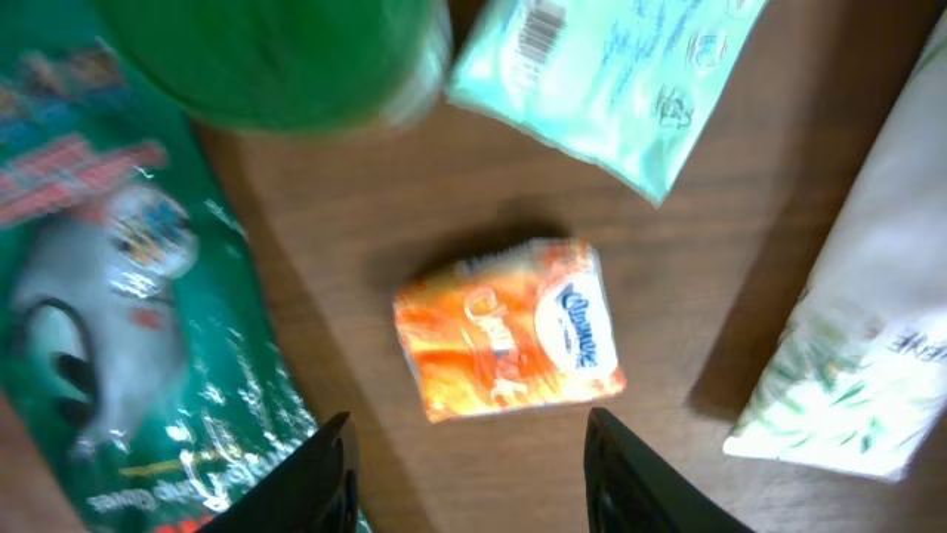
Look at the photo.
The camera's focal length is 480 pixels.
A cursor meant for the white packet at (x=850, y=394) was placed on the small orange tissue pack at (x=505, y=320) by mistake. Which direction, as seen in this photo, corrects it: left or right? Right.
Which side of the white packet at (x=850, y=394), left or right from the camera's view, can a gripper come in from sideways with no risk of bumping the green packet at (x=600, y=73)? Right.
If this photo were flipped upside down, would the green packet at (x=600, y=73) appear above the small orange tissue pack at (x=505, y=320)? No.
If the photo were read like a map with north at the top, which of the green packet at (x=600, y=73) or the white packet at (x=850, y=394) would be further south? The white packet.
